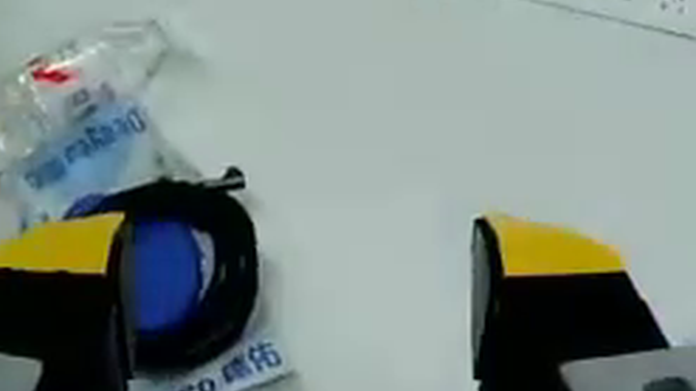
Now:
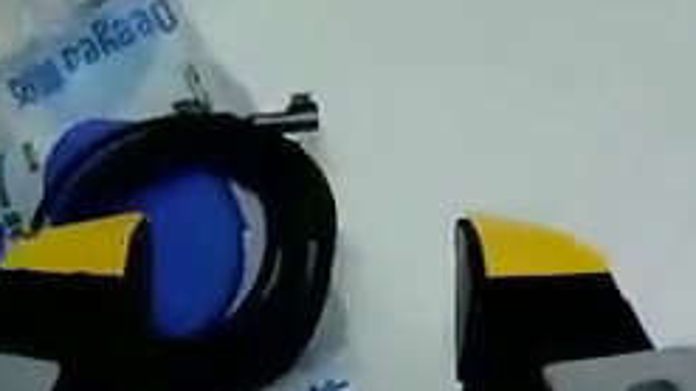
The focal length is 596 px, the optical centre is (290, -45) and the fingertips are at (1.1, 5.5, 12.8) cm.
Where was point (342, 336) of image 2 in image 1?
[266, 317]
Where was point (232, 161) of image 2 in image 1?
[189, 212]
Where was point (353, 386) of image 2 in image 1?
[276, 345]
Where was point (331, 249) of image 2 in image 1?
[255, 262]
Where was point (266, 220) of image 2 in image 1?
[214, 250]
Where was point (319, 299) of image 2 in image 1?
[251, 294]
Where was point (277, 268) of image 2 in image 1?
[222, 276]
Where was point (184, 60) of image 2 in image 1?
[153, 151]
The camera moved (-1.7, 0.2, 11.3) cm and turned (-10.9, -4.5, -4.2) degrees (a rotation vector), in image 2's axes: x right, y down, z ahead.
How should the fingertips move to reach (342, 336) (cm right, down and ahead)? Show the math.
In image 1: (266, 317)
Lens distortion: large, but it mostly cancels out here
With the camera's turn undone = (266, 317) rotated by (10.9, 4.5, 4.2) degrees = (293, 175)
Parallax in y = 175 − 336 = -161 px
Pixels from centre = 175 − (-45) = 220 px
Depth = (focal length × move down − pixels from centre × move ahead) ÷ parallax = (596 × 0.2 − 220 × 11.3) ÷ (-161) = (119.2 − 2486) ÷ (-161) = -2366.8 ÷ (-161) = 14.7 cm
Right of the camera ≈ 1.5 cm
Down from the camera ≈ 11.1 cm
From the fingertips = (right, down, depth) − fingertips = (1.5, 11.1, 14.7) − (1.1, 5.5, 12.8) = (0.4, 5.6, 1.9) cm
Between the fingers? no
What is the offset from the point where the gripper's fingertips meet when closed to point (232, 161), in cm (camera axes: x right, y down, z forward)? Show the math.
In image 1: (189, 212)
Lens distortion: too large to triangulate
Depth ≈ 20.6 cm
Right of the camera ≈ -2.1 cm
Down from the camera ≈ 7.5 cm
From the fingertips = (right, down, depth) − fingertips = (-2.1, 7.5, 20.6) − (1.1, 5.5, 12.8) = (-3.2, 2.0, 7.8) cm
Between the fingers? no
